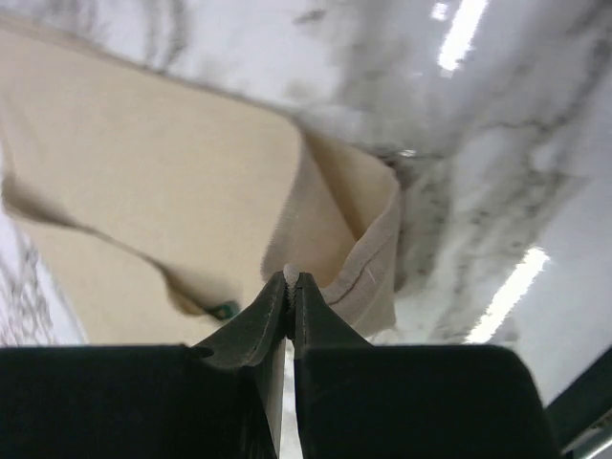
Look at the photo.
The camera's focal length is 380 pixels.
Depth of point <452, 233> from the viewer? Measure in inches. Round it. approx. 8 in
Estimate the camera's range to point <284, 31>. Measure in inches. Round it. approx. 8 in
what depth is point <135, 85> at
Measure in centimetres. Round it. approx. 26 cm
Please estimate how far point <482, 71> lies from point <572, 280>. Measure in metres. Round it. approx. 0.11 m
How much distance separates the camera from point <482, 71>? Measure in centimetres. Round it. approx. 16 cm
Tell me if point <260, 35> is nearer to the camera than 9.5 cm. no
